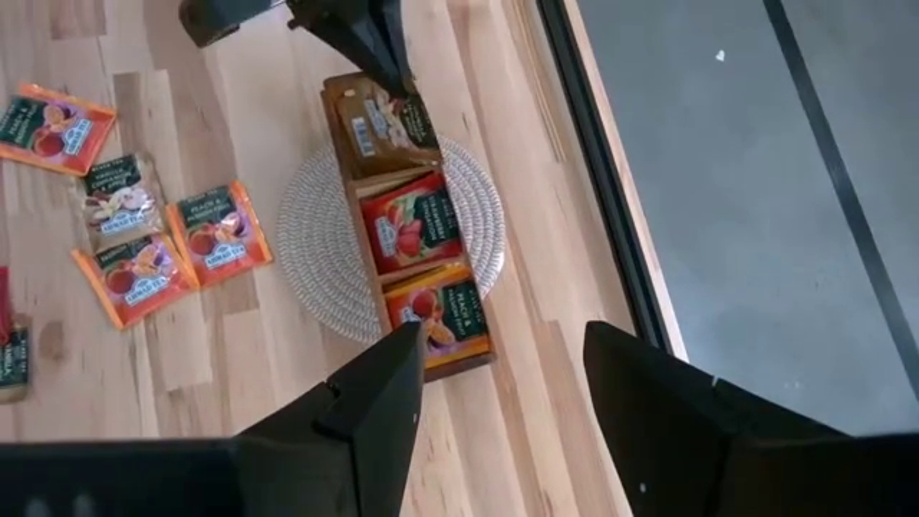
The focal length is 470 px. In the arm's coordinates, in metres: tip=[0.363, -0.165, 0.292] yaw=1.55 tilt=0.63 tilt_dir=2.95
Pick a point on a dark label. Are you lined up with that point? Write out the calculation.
Dark label: at (464, 315)
Where the gripper would land if lowered straight down: (443, 365)
Offset right in the image ≈ 0.015 m
Offset up in the image ≈ 0.036 m
Image right, in the arm's axes = (cos(yaw), sin(yaw)) = (cos(1.55), sin(1.55)) = (0.021, 1.000)
Image up, in the arm's axes = (-sin(yaw), cos(yaw)) = (-1.000, 0.021)
Move = offset right × image right + offset up × image up = 0.015 × (0.021, 1.000) + 0.036 × (-1.000, 0.021) = (-0.036, 0.016) m
Goal = tip + move = (0.363, -0.165) + (-0.036, 0.016) = (0.327, -0.149) m
Distance to move = √((-0.036)² + 0.016²) = 0.039 m
Lined up (within 0.02 m)? 0.039 ≥ 0.02, so no
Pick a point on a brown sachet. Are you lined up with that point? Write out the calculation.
Brown sachet: at (122, 193)
Where the gripper would land if lowered straight down: (443, 365)
Offset right in the image ≈ -0.264 m
Offset up in the image ≈ 0.137 m
Image right, in the arm's axes = (cos(yaw), sin(yaw)) = (cos(1.55), sin(1.55)) = (0.021, 1.000)
Image up, in the arm's axes = (-sin(yaw), cos(yaw)) = (-1.000, 0.021)
Move = offset right × image right + offset up × image up = -0.264 × (0.021, 1.000) + 0.137 × (-1.000, 0.021) = (-0.143, -0.261) m
Goal = tip + move = (0.363, -0.165) + (-0.143, -0.261) = (0.220, -0.426) m
Distance to move = √((-0.143)² + (-0.261)²) = 0.298 m
Lined up (within 0.02 m)? 0.298 ≥ 0.02, so no
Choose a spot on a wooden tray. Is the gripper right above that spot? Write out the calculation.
Wooden tray: at (362, 185)
Where the gripper would land if lowered straight down: (443, 365)
Offset right in the image ≈ -0.065 m
Offset up in the image ≈ 0.137 m
Image right, in the arm's axes = (cos(yaw), sin(yaw)) = (cos(1.55), sin(1.55)) = (0.021, 1.000)
Image up, in the arm's axes = (-sin(yaw), cos(yaw)) = (-1.000, 0.021)
Move = offset right × image right + offset up × image up = -0.065 × (0.021, 1.000) + 0.137 × (-1.000, 0.021) = (-0.138, -0.062) m
Goal = tip + move = (0.363, -0.165) + (-0.138, -0.062) = (0.225, -0.227) m
Distance to move = √((-0.138)² + (-0.062)²) = 0.151 m
Lined up (within 0.02 m)? 0.151 ≥ 0.02, so no
